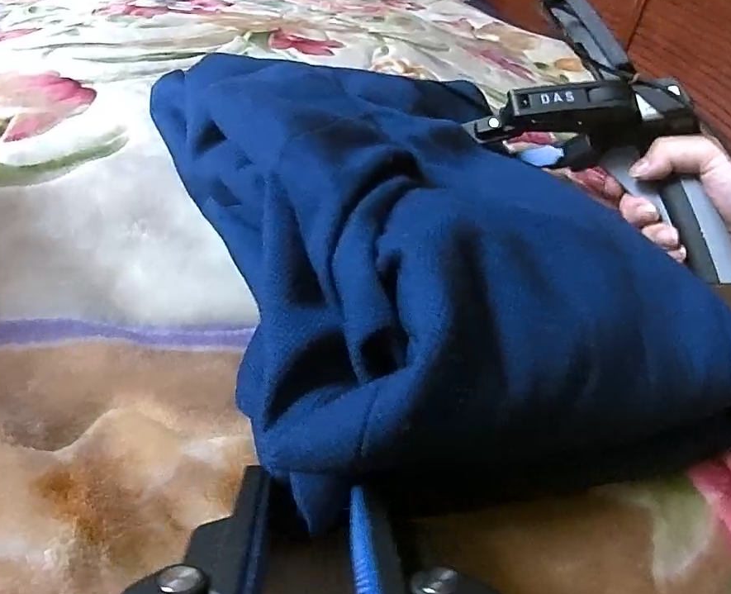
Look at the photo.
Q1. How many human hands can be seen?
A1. One hand

Q2. How far is the folded navy blue garment at pixel column 472, row 268 away from the surface at column 233, row 361, in centimeters? Digits only.
A2. 8.3

Q3. What is the distance between the camera and the floral blanket at pixel column 10, row 268, in centimeters? Digits only.
A3. 16.4

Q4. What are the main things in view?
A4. Blue cloth, patterned blanket, two grippers, a hand

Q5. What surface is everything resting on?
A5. It is a soft blanket with a flower pattern in pink, green, cream and brown.

Q6. Depth-wise, which is further back, the folded navy blue garment at pixel column 472, row 268 or the surface at column 198, row 415?
A6. surface at column 198, row 415

